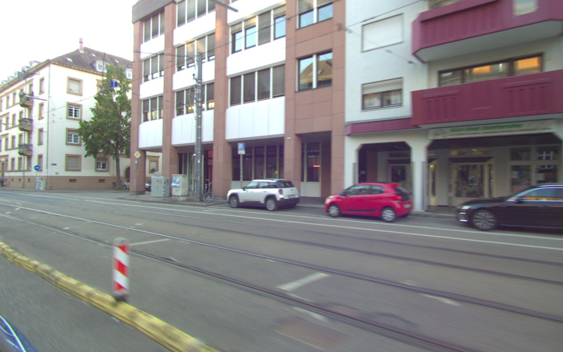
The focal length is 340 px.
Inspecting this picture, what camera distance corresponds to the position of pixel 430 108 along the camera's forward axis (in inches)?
493

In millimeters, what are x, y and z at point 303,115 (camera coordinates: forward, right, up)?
(17741, 1194, 3096)

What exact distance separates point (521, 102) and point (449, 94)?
216 centimetres

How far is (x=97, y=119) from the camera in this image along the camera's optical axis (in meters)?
41.5

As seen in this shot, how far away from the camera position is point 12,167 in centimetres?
4980

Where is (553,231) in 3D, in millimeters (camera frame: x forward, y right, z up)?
(9607, 7764, -1535)

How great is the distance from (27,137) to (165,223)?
46246 millimetres

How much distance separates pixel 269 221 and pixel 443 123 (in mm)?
7347

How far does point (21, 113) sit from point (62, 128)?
1231cm

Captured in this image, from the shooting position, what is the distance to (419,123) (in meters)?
12.9

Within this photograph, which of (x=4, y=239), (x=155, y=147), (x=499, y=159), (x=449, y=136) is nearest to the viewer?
(x=4, y=239)

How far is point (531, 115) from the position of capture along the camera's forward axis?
10.8 metres

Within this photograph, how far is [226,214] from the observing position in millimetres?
14930

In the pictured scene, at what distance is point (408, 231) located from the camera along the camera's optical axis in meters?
10.3

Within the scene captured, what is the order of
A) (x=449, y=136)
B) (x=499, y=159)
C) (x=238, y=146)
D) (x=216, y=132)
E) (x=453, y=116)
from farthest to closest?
1. (x=238, y=146)
2. (x=216, y=132)
3. (x=499, y=159)
4. (x=449, y=136)
5. (x=453, y=116)

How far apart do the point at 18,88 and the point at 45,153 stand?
15.4 metres

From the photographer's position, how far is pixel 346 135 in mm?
16189

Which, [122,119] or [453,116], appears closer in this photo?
[453,116]

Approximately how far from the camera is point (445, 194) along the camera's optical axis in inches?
673

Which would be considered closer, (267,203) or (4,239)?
(4,239)

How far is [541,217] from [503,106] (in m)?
3.72

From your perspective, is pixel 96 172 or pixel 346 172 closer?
pixel 346 172

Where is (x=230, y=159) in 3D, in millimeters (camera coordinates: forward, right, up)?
(21990, -3338, 1033)
